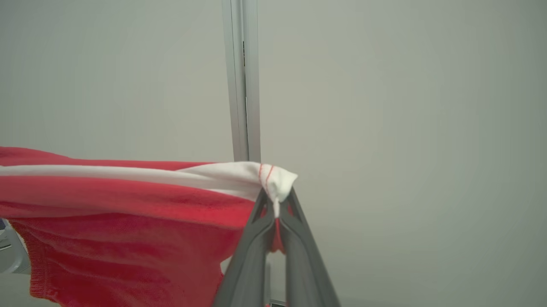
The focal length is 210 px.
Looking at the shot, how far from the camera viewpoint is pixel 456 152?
1.409 ft

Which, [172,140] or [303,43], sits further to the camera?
[172,140]

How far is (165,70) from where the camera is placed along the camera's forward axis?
49.6 centimetres

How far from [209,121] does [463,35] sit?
538mm

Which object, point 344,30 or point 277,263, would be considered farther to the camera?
point 277,263

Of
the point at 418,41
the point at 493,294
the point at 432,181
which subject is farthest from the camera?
the point at 493,294

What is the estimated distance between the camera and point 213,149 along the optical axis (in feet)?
1.77

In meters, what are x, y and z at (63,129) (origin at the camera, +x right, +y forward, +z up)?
(-0.610, 0.594, 0.120)

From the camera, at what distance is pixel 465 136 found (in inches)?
16.42

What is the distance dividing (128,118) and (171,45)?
222mm

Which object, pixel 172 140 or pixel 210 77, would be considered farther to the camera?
pixel 172 140

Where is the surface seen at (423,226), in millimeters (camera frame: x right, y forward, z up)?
(358, 494, -134)

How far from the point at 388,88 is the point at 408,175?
0.20 metres

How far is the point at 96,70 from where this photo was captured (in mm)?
523

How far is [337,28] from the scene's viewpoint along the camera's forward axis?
39.9cm

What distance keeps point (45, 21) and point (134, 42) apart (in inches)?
10.82

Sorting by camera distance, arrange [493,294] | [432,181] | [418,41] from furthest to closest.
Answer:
[493,294]
[432,181]
[418,41]

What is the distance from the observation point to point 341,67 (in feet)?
1.38

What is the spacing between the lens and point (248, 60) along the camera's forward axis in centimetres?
45.5

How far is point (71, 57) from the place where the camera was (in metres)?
0.52

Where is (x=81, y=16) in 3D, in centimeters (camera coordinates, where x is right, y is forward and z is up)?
(-46.7, 48.6, 37.7)

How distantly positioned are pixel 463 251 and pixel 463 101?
1.174ft

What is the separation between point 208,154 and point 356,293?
568 mm
